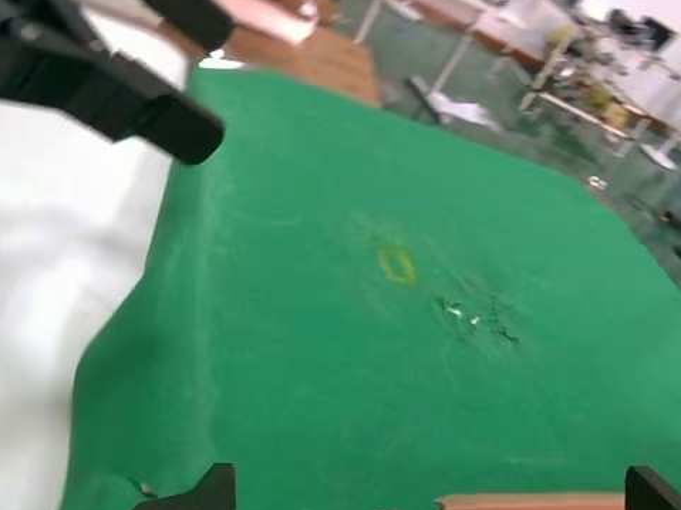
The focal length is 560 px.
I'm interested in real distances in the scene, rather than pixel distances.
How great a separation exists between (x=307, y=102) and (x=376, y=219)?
0.20 meters

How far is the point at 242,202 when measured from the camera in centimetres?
43.4

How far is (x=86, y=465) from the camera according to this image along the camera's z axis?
9.31 inches

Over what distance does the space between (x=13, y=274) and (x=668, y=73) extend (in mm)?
6101

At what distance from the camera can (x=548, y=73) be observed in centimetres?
455.3

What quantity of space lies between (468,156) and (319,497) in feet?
1.72

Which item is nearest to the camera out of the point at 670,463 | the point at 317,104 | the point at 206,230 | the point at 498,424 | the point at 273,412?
the point at 273,412

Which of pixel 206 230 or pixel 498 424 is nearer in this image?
pixel 206 230

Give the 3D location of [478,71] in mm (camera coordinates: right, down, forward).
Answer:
(1151, -1533, 4546)

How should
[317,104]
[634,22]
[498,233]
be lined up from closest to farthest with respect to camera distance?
[498,233]
[317,104]
[634,22]

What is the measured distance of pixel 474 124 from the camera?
136.63 inches

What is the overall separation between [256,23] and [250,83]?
111.9 centimetres

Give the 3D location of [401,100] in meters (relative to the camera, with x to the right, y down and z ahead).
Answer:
(0.365, -0.920, 3.275)

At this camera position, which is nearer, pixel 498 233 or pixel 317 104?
pixel 498 233

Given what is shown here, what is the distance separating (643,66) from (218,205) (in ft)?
17.04

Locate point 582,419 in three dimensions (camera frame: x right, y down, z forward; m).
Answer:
(0.182, 0.125, 0.407)

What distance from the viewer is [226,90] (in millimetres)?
560

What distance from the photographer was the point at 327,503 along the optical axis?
10.96 inches

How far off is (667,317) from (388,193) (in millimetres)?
354

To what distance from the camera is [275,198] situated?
458 mm

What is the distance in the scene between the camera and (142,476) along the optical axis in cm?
22.4

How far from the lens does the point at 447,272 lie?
0.48 m

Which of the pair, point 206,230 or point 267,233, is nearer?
point 206,230
